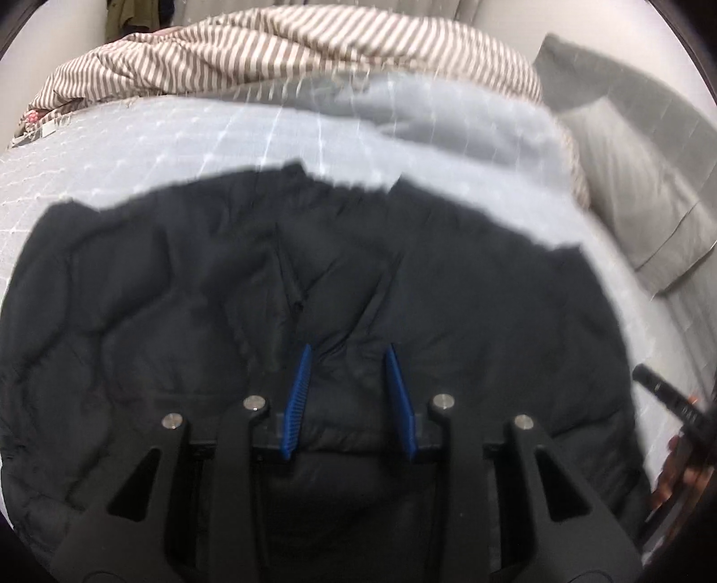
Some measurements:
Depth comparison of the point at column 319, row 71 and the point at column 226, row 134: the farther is the point at column 319, row 71.
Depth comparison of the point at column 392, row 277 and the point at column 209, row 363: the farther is the point at column 392, row 277.
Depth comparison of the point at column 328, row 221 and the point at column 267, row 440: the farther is the point at column 328, row 221.
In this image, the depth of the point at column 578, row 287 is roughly 21 centimetres.
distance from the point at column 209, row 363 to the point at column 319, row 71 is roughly 51 centimetres
